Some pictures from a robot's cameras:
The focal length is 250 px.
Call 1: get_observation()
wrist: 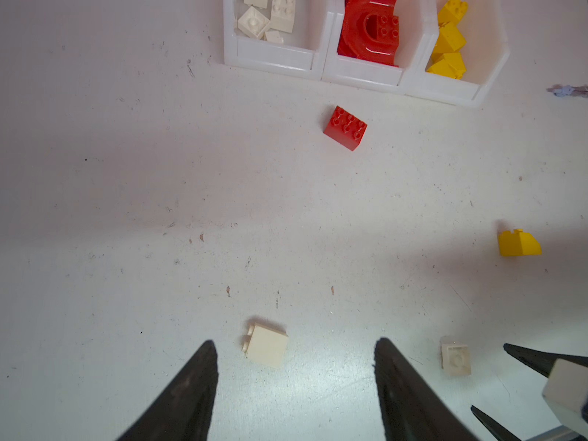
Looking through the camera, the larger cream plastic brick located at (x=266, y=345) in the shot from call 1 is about 26.0 cm away.
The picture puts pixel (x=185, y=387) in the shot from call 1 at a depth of 7.4 cm.
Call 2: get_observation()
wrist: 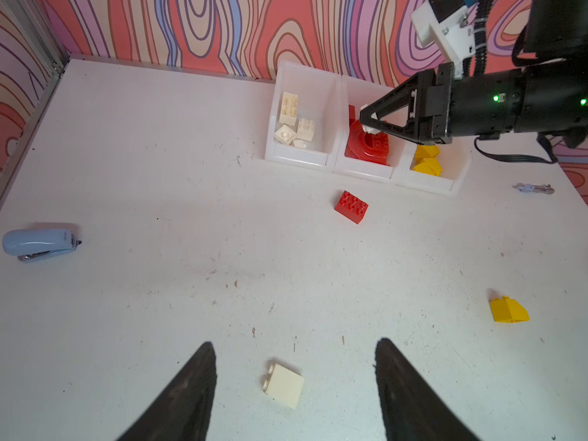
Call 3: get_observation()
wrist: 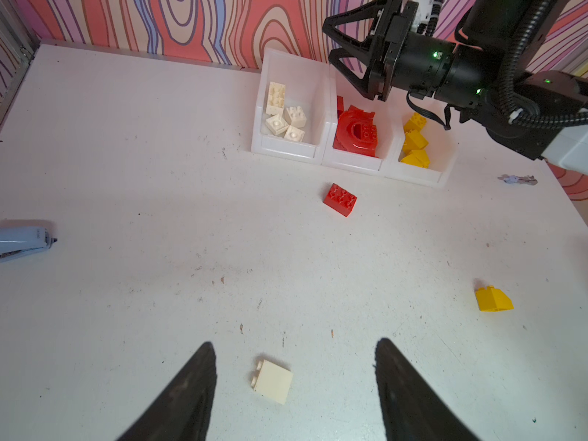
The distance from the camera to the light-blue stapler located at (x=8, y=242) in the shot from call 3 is 26.5 cm.
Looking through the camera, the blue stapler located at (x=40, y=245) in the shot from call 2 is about 28.4 cm away.
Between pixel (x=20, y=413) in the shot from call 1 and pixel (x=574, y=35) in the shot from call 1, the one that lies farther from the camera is pixel (x=574, y=35) in the shot from call 1.
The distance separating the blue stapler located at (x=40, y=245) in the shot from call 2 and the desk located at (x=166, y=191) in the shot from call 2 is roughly 15.3 cm.
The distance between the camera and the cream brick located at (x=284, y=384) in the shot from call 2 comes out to 29.1 cm.
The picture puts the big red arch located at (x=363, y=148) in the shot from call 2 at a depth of 45.1 cm.
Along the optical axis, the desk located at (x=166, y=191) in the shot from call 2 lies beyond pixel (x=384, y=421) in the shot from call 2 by 29.3 cm.
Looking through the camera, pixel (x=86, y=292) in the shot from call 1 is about 24.6 cm away.
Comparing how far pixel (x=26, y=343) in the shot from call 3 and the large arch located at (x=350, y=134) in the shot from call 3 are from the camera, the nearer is pixel (x=26, y=343) in the shot from call 3.
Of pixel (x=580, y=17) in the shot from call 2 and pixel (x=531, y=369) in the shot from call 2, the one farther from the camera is pixel (x=531, y=369) in the shot from call 2.
